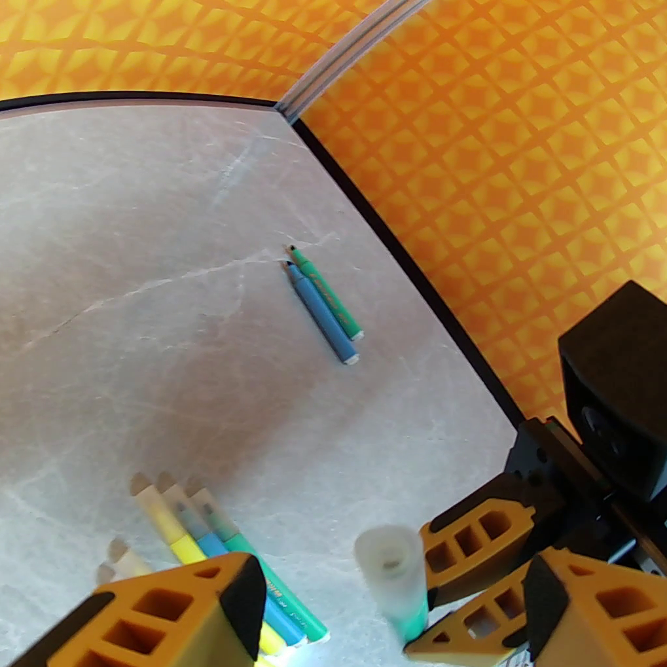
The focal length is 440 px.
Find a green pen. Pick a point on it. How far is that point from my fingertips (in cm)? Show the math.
Where the fingertips would meet: pixel (361, 554), depth: about 9.2 cm
Green pen: pixel (303, 264), depth: about 44.6 cm
Forward = object depth - fingertip depth = 44.6 - 9.2 = 35.4 cm
Right of the fingertips: about -7.8 cm
Down from the fingertips: about -13.7 cm
Straight-line distance = sqrt(forward^2 + right^2 + down^2) = sqrt(35.4^2 + (-7.8)^2 + (-13.7)^2) = 38.8 cm
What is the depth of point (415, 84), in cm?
60.6
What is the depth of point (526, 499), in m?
0.158
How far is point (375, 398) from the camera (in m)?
0.445
